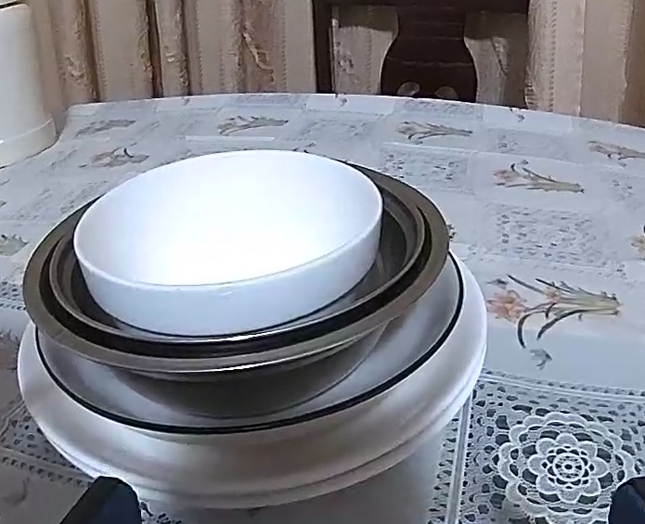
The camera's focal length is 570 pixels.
Give me the difference in range between pixel [16, 351] and the plates located at [264, 452], the first being farther. (in m) Roughly is fine. Answer: ~0.12 m
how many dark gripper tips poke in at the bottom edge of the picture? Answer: two
Calculate the distance from the white bowl located at [227, 238] to the plates located at [264, 452]. (in m) Roughly is fine. Answer: ~0.11 m
Is the white bowl located at [227, 238] less than 0.15 m from the camera? Yes or no? Answer: no
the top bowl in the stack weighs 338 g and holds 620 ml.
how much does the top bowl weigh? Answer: 338 g
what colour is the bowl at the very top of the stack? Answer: white
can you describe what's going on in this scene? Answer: a stack of dishes sits on a table covered with a floral, lacy-patterned cloth. a white bowl is on top, nested in metal bowls, with a wide dark-rimmed white dish and a rounded white base underneath. behind the table there are beige curtains and a dark wooden chair back.
